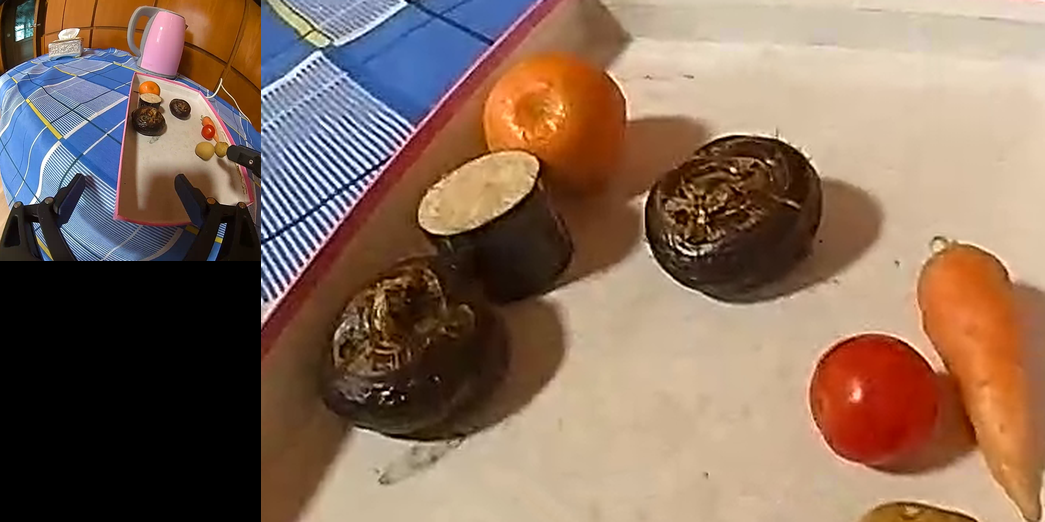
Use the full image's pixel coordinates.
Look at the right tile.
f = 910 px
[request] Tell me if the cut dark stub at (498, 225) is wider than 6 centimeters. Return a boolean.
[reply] false
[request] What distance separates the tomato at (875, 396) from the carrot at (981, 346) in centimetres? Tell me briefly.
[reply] Looks like 2.7 centimeters.
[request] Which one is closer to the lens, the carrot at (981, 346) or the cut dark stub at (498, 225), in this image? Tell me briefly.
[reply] the carrot
